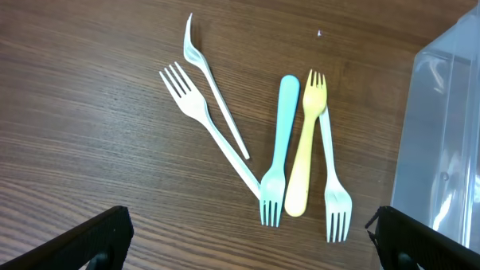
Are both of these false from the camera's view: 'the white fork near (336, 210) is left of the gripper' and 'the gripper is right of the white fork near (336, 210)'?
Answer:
yes
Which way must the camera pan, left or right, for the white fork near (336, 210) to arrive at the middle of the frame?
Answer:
right
